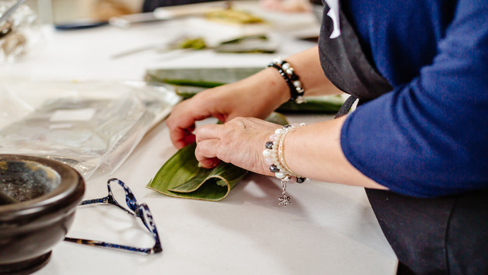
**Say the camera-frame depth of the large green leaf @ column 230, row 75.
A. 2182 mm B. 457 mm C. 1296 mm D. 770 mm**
C. 1296 mm

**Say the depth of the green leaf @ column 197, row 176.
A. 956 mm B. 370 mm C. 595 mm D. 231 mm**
A. 956 mm

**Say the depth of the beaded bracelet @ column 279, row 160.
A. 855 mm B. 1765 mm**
A. 855 mm

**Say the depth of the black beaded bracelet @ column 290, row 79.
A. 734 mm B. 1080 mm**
B. 1080 mm

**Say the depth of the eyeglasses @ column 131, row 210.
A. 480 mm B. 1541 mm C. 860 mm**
C. 860 mm

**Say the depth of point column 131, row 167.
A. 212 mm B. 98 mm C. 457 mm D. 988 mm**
D. 988 mm

